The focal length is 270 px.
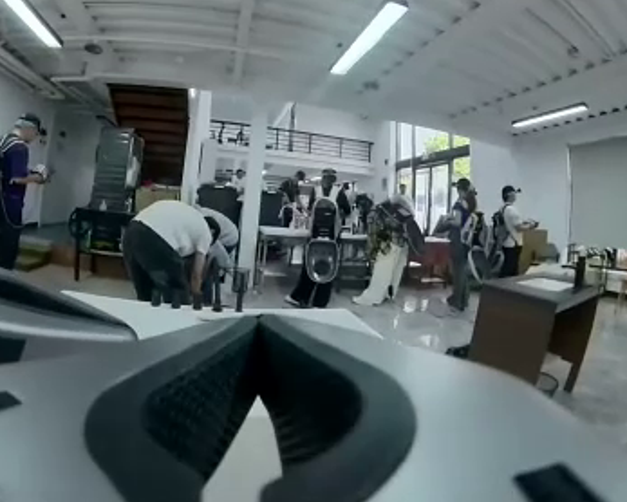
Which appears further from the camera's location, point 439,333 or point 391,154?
point 391,154

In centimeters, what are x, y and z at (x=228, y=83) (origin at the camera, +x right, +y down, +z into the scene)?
(-100.4, -204.5, 280.5)

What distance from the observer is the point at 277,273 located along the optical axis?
3.879m

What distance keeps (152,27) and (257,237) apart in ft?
8.900

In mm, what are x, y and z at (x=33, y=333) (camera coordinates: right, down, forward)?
(-99, 39, 71)

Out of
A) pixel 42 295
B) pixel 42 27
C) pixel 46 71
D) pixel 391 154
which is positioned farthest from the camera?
pixel 391 154

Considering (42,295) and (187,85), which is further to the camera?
(187,85)

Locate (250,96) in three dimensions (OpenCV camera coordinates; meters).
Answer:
(-0.752, -1.928, 2.974)

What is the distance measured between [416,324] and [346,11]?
10.036ft

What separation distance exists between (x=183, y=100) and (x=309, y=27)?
2.139 m

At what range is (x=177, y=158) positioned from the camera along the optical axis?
11.569 ft

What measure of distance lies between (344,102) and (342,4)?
1.716 metres

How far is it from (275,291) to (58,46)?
139.97 inches

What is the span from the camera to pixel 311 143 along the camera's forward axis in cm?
418.9

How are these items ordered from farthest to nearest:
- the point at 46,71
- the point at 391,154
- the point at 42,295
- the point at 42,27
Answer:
the point at 391,154 → the point at 46,71 → the point at 42,27 → the point at 42,295

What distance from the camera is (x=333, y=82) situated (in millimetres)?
3230

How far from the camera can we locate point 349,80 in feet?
10.069

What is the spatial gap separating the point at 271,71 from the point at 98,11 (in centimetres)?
212.7

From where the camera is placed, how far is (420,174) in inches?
182.80

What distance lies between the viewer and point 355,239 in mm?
3521

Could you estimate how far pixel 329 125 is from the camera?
13.783 ft

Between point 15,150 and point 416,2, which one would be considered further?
point 416,2

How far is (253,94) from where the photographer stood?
2.974 metres
